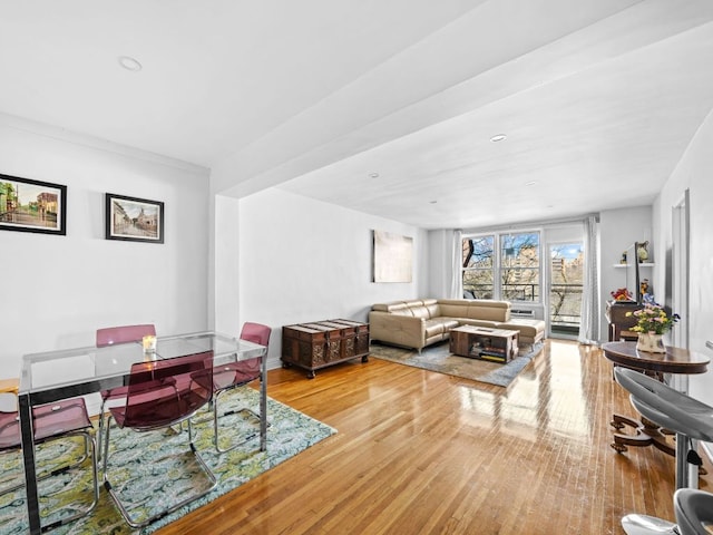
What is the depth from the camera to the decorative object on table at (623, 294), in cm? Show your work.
Edges: (610, 295), (632, 294)
Physical size parallel to the image plane ≈ 32.4 cm
Apparent size = √((632 - 610)² + (295 - 294)²) = 22 px
Focal length ≈ 310 px
Depth = focal length · physical size / apparent size = 310 · 32.4 / 22 = 456.5 cm
